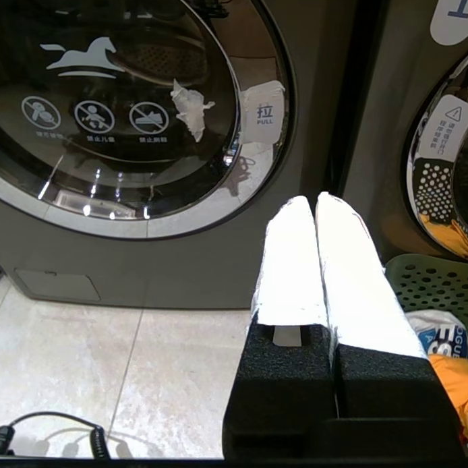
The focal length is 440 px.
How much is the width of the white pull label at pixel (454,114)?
5.5 centimetres
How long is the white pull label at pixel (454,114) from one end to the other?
9.1 centimetres
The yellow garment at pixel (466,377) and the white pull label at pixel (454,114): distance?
51.8 centimetres
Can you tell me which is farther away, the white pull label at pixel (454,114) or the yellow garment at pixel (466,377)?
the yellow garment
